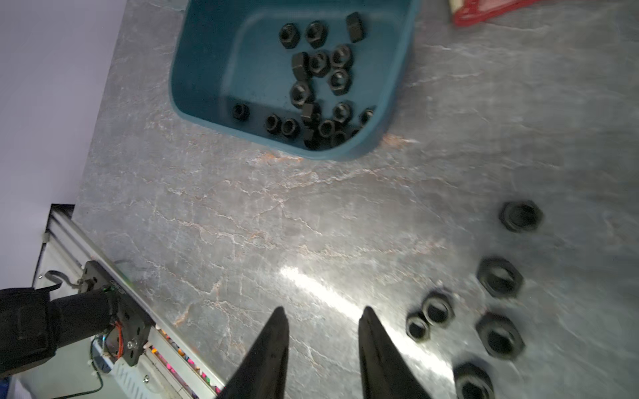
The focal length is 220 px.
| distance from fingertips to the black nut at (500, 337) | 14.5 centimetres |
| distance from fingertips to the neighbour nut at (338, 78) | 20.7 centimetres |
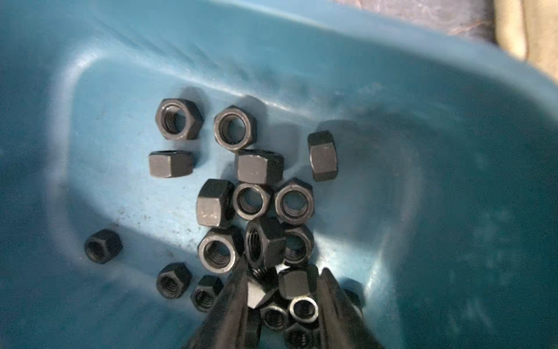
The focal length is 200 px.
| distance from fingertips to the black nut at (175, 277) | 7.2 centimetres |
| distance from fingertips to the neighbour nut at (179, 120) | 9.8 centimetres |
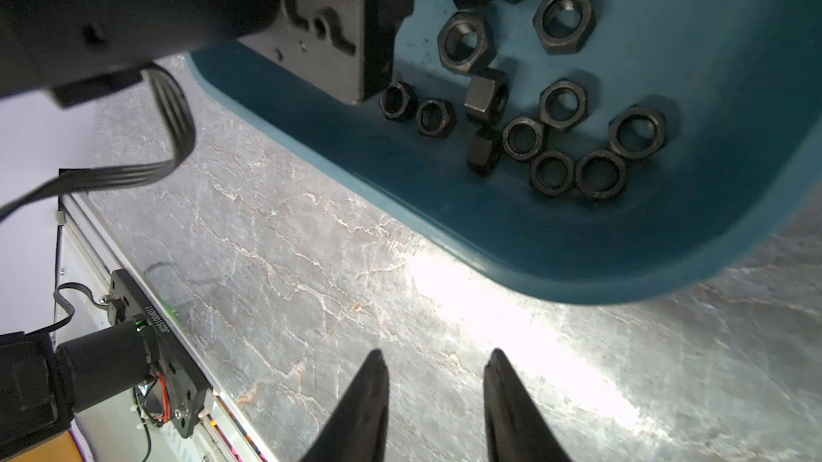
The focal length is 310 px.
| distance from fingertips to the black nut at (463, 58) | 12.4 centimetres |
| distance from fingertips to the neighbour nut at (488, 87) | 10.0 centimetres |
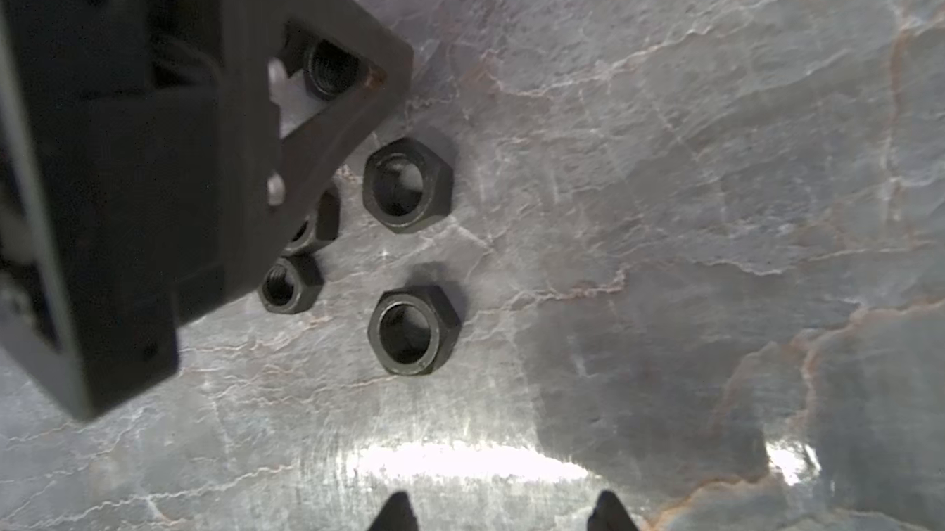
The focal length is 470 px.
| distance from fingertips to the black nut at (407, 175) | 9.5 centimetres |
